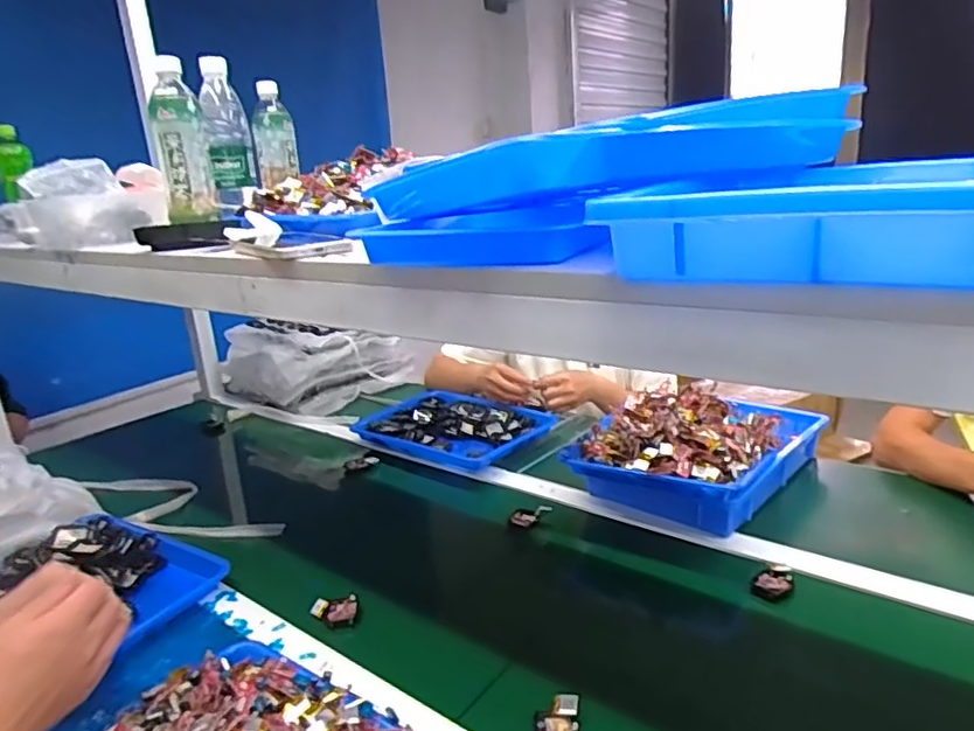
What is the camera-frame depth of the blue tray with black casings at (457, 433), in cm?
124.3
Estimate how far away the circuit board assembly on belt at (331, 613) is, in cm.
77.0
